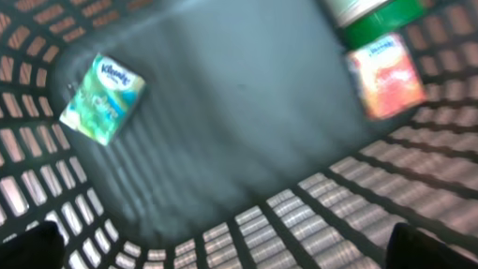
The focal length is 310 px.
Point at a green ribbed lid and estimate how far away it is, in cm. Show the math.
Location: (401, 10)
Edges: (376, 10), (388, 32)
Apparent size = √((388 - 376)² + (32 - 10)²) = 25 px
Actual size ≈ 2.3 cm
Distance from the camera = focal length × actual size / apparent size = 310 × 2.3 / 25 = 28.5 cm
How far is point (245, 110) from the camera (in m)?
0.33
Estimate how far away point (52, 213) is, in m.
0.23
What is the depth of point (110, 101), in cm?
28.8
